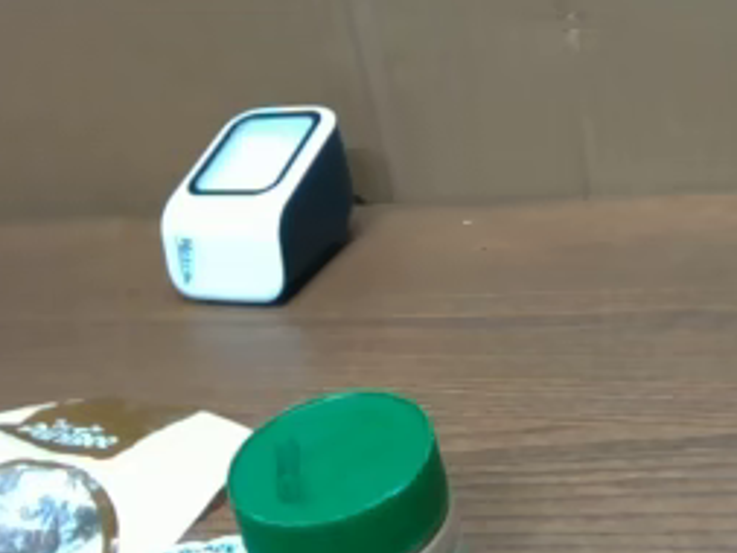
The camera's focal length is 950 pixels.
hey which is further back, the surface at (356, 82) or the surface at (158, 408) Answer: the surface at (356, 82)
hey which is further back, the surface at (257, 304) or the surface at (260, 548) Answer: the surface at (257, 304)
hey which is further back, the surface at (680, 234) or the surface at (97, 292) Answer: the surface at (97, 292)
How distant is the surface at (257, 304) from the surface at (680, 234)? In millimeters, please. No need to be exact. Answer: approx. 263 mm
